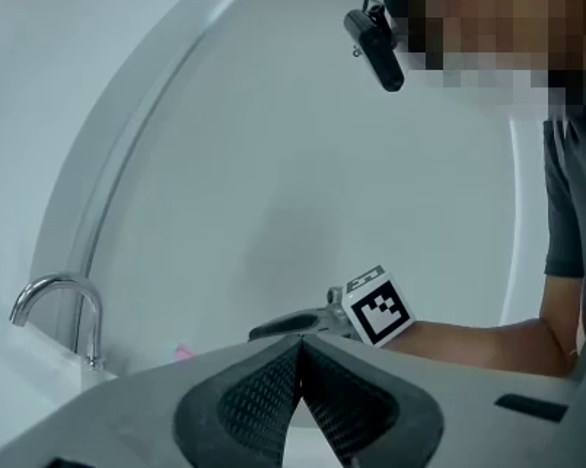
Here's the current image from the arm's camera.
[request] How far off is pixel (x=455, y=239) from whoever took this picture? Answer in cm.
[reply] Close to 66.6 cm.
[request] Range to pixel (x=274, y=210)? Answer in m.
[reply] Close to 0.574 m.
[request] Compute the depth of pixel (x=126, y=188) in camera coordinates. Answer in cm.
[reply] It's roughly 51.2 cm from the lens.
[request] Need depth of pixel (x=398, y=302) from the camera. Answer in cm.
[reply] Estimated at 22.3 cm.
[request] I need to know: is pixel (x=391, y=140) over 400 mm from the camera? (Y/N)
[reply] Y
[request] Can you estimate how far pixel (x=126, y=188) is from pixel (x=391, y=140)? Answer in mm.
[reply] Straight line: 815 mm.
